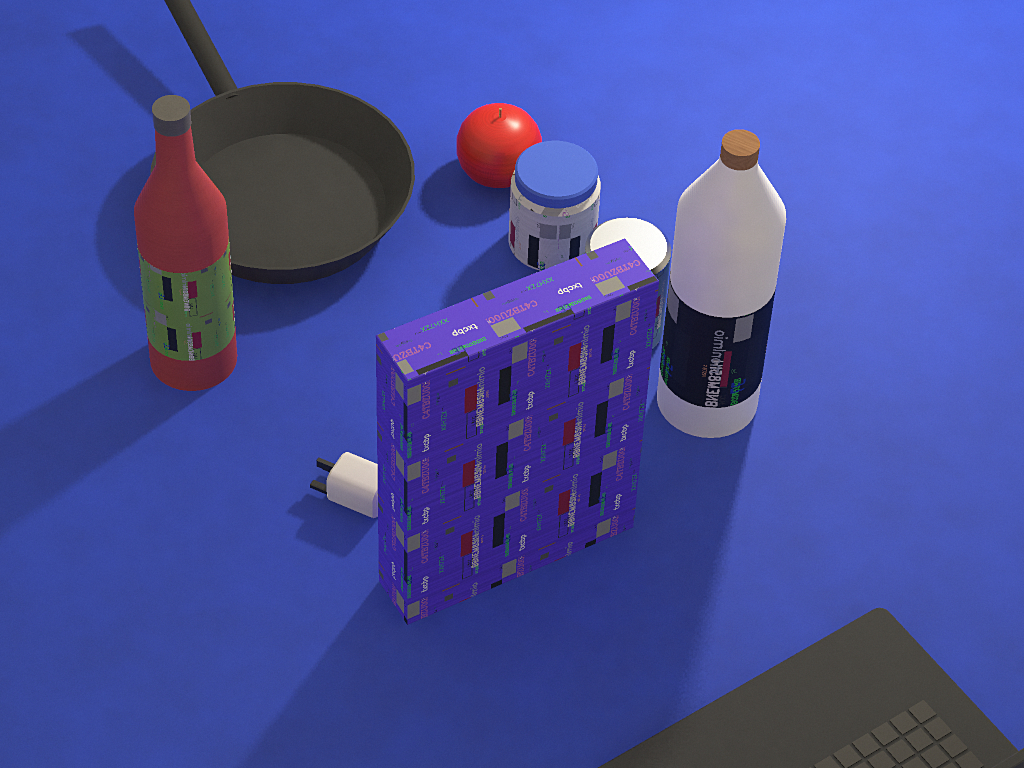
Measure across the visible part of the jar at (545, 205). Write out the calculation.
True span ≈ 7.8 cm
Endpoints: (510, 204), (598, 208)
Span in the image = √((598 - 510)² + (208 - 204)²) = 88 px
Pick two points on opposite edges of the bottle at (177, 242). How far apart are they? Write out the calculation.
True span ≈ 7.5 cm
Endpoints: (137, 246), (228, 239)
Span in the image = √((228 - 137)² + (246 - 239)²) = 91 px
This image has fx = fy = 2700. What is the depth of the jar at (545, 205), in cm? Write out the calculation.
Distance from the camera = focal length × true span / span in the image = 2700 × 7.8 / 88 = 239.3 cm
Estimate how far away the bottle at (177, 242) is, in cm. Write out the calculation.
Distance from the camera = focal length × true span / span in the image = 2700 × 7.5 / 91 = 222.5 cm
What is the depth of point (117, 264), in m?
2.433
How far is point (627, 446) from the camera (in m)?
2.163
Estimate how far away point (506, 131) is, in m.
2.457
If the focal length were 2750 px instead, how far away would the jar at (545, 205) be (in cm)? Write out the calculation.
Distance from the camera = focal length × true span / span in the image = 2750 × 7.8 / 88 = 243.8 cm
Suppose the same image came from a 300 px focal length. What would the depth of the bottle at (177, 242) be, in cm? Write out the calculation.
Distance from the camera = focal length × true span / span in the image = 300 × 7.5 / 91 = 24.7 cm
